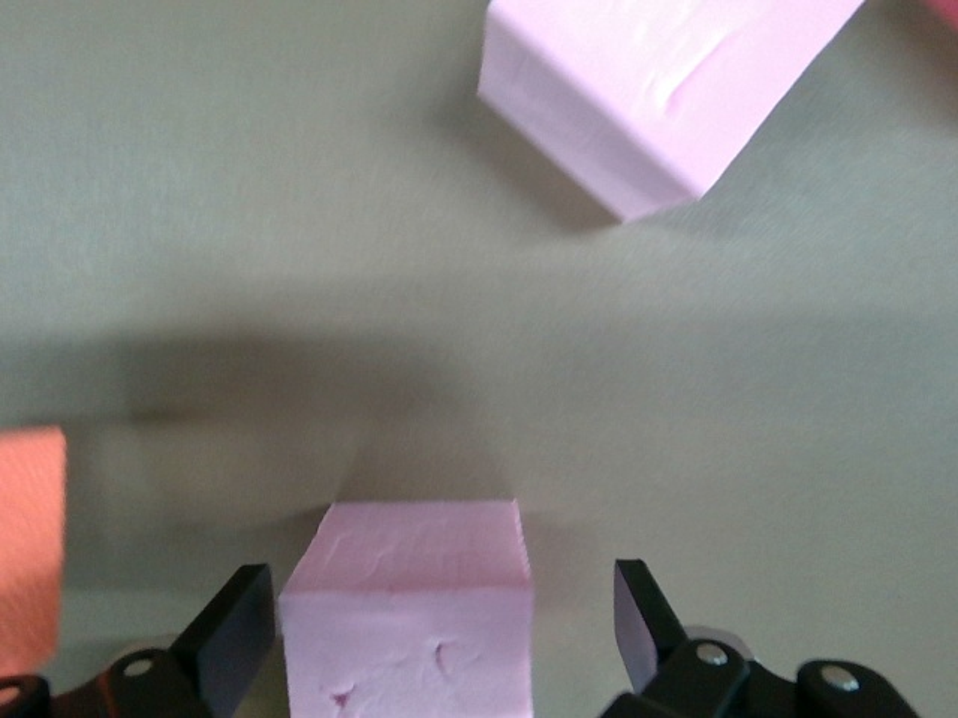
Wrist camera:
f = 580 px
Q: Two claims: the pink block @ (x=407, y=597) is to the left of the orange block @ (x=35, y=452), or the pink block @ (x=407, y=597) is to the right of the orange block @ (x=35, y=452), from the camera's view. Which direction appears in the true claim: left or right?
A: right
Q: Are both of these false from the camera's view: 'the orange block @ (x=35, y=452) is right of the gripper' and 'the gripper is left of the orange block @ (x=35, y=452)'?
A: yes
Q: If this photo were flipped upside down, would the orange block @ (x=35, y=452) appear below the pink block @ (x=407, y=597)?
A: yes
